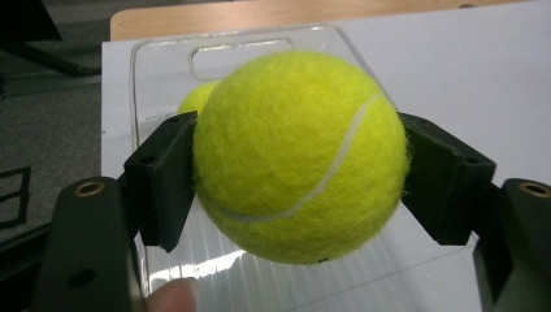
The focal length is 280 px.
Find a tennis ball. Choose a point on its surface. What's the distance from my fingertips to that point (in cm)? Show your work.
Where the fingertips would meet: pixel (287, 143), depth ≈ 10.8 cm
Tennis ball: pixel (300, 161), depth ≈ 7.6 cm
Ahead = object depth - fingertip depth = 7.6 - 10.8 = -3.2 cm
Right of the fingertips ≈ 0.2 cm
Down from the fingertips ≈ 0.6 cm
Total distance = sqrt(ahead^2 + right^2 + down^2) = sqrt((-3.2)^2 + 0.2^2 + 0.6^2) = 3.3 cm
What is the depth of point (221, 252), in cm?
19.2
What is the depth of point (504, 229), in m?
0.064
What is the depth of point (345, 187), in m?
0.077
